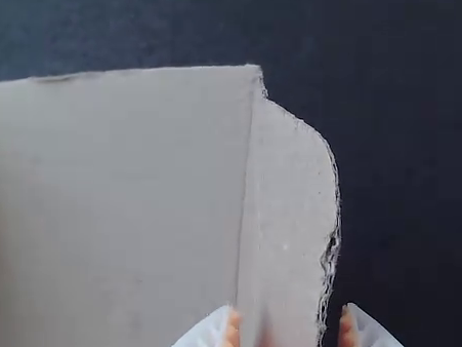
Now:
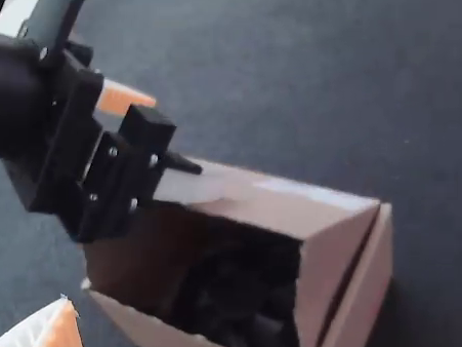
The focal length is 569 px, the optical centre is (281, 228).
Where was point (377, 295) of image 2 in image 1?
out of view
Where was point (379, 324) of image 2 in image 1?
out of view
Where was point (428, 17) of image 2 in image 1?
out of view
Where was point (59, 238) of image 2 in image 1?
out of view
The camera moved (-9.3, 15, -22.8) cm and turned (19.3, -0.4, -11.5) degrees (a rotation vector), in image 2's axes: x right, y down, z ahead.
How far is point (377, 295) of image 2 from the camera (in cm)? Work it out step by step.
Same point in image 1: out of view, so can't triangulate
Depth ≈ 39.3 cm
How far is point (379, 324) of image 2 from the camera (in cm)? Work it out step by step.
Same point in image 1: out of view, so can't triangulate
Depth ≈ 40.8 cm
